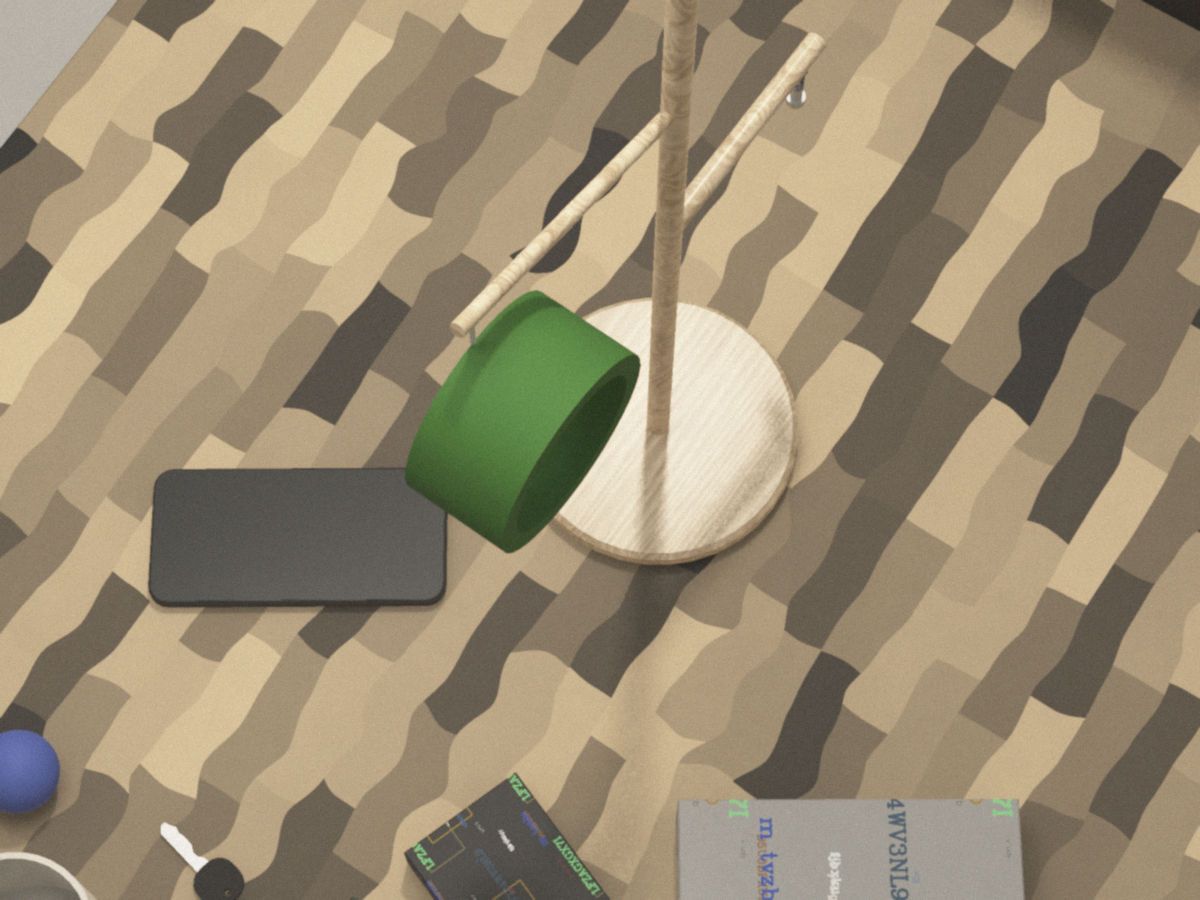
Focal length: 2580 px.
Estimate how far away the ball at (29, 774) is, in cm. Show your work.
Real size ≈ 4.0 cm
Edge pixels: (29, 810), (30, 732)
Size in the image = √((30 − 29)² + (810 − 732)²) = 78 px
Depth = focal length × real size ÷ size in the image = 2580 × 4.0 ÷ 78 = 132.3 cm
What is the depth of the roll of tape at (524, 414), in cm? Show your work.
Real size ≈ 9.4 cm
Edge pixels: (455, 518), (586, 322)
Size in the image = √((586 − 455)² + (518 − 322)²) = 236 px
Depth = focal length × real size ÷ size in the image = 2580 × 9.4 ÷ 236 = 102.8 cm
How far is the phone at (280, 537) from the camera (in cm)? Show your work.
Real size ≈ 15.9 cm
Edge pixels: (151, 538), (446, 536)
Size in the image = √((446 − 151)² + (538 − 536)²) = 295 px
Depth = focal length × real size ÷ size in the image = 2580 × 15.9 ÷ 295 = 139.1 cm
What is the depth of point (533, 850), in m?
1.311
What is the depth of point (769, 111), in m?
1.186
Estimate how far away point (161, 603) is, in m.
1.378
